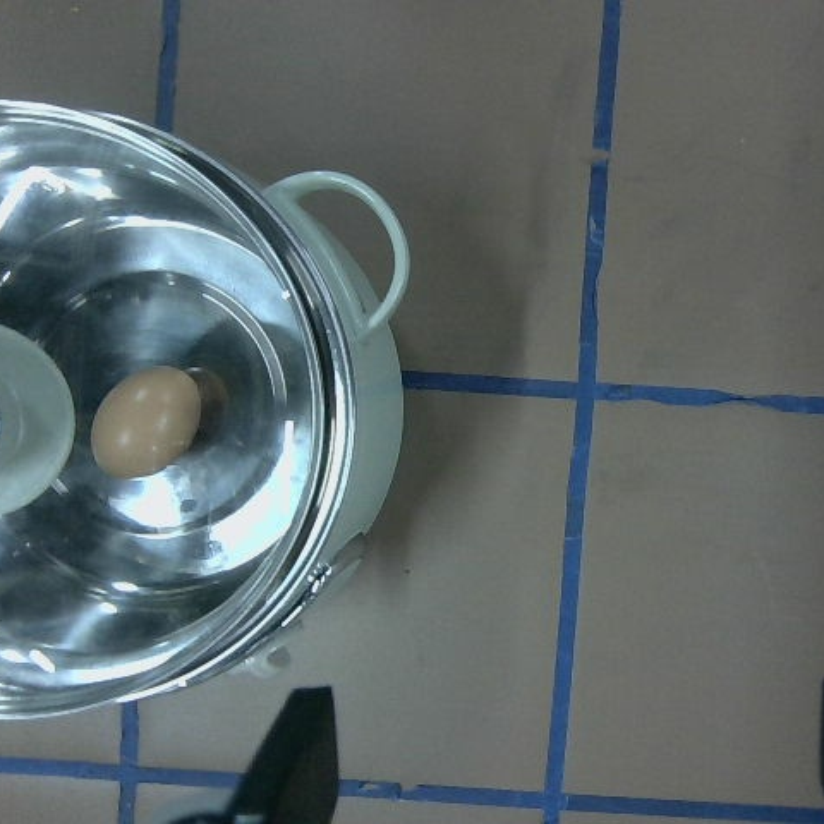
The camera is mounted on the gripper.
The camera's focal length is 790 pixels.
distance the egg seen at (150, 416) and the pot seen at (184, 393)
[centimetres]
approximately 1.8 cm
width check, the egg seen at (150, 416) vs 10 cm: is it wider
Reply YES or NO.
NO
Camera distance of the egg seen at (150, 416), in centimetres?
approximately 36.4 cm
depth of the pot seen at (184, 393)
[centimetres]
approximately 37.0 cm
